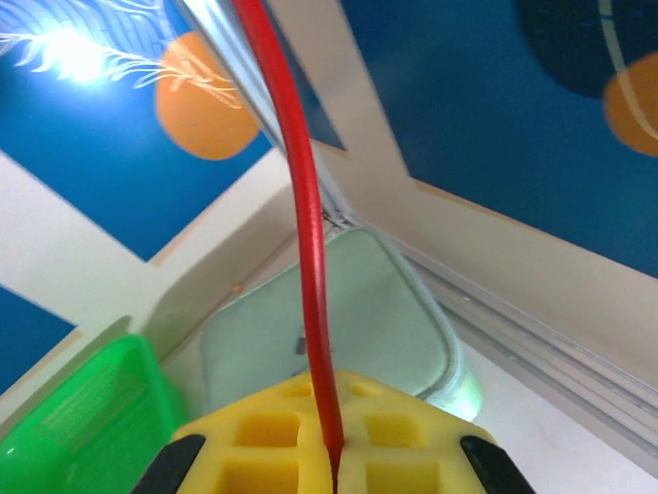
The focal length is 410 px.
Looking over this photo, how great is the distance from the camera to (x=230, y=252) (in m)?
0.64

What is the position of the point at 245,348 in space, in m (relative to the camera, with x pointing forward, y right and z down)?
(0.444, -0.090, 0.111)

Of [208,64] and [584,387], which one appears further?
[208,64]

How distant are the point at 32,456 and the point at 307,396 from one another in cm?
64.2

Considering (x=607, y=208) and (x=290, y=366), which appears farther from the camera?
(x=290, y=366)

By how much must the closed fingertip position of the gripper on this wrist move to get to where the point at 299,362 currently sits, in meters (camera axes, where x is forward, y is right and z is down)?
(0.311, -0.029, 0.082)

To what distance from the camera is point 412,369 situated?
34.1cm

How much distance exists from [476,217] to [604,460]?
22.4cm

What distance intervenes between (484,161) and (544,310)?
202mm

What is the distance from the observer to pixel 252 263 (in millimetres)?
675

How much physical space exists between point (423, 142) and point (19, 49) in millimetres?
411

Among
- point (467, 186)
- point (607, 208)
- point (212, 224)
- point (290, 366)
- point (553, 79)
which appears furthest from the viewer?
point (212, 224)

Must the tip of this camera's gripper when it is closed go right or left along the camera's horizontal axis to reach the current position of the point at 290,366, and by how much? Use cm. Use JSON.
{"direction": "left", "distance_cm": 3.8}

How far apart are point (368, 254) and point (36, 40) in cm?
40.6

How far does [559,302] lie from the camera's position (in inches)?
15.21

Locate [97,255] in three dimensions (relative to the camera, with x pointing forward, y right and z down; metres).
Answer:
(0.528, -0.302, 0.011)

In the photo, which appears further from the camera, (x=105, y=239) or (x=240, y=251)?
(x=240, y=251)

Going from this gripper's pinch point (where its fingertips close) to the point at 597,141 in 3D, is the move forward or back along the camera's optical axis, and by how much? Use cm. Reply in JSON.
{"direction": "forward", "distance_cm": 13.2}

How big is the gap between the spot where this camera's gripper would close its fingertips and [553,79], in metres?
0.21

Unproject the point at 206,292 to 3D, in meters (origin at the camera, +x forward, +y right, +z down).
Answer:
(0.647, -0.194, 0.073)

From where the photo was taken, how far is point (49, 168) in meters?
0.46

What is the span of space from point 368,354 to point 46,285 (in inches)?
16.55

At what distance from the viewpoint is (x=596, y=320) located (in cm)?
36.1

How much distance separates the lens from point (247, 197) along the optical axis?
619mm

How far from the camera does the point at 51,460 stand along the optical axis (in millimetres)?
545

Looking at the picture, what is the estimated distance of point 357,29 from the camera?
316 mm

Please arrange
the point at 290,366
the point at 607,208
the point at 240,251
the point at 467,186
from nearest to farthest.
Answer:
the point at 607,208, the point at 467,186, the point at 290,366, the point at 240,251
